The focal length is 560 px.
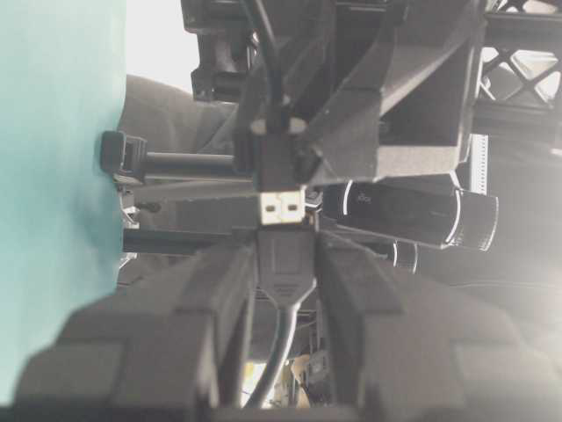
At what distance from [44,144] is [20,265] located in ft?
0.260

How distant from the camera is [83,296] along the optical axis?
43.0 centimetres

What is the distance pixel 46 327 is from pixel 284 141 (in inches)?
11.72

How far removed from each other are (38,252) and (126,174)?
13.3 centimetres

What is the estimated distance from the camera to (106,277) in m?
0.471

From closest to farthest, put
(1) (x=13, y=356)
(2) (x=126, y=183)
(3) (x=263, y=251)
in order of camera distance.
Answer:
(3) (x=263, y=251), (1) (x=13, y=356), (2) (x=126, y=183)

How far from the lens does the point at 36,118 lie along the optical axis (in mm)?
350

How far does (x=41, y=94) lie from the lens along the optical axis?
1.164 ft

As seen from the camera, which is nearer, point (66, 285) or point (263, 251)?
point (263, 251)

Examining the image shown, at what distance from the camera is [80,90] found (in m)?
0.409

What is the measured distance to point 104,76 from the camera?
0.447 m

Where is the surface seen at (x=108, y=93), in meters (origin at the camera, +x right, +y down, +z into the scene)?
(-0.134, -0.094, 0.460)

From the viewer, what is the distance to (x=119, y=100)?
0.486 meters

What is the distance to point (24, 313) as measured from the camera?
346mm

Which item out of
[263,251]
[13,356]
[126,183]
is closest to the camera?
[263,251]

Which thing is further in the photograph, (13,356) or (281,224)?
(13,356)

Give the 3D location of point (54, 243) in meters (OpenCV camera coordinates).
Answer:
(-0.148, 0.024, 0.381)

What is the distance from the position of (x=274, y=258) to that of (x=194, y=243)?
31.2 cm

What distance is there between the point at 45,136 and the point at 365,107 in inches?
10.90

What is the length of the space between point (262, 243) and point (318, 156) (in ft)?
0.112

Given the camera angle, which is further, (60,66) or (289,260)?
(60,66)

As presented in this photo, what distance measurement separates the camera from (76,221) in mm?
413

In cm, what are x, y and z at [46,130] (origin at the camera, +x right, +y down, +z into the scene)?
(-14.6, -5.0, 36.3)
